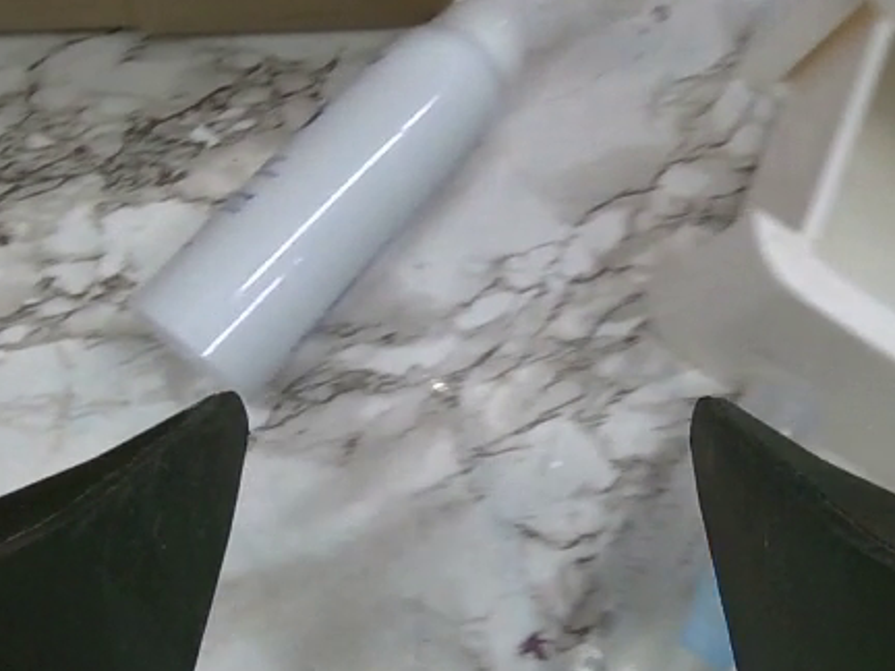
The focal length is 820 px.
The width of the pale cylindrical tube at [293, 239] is 1.6 in.
